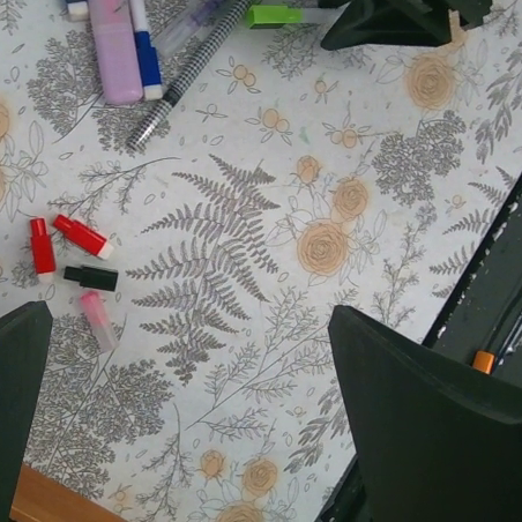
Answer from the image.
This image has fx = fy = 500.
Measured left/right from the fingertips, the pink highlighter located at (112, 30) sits five centimetres left.
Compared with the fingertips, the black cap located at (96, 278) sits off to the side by six centimetres left.
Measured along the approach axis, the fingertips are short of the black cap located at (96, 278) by eleven centimetres.
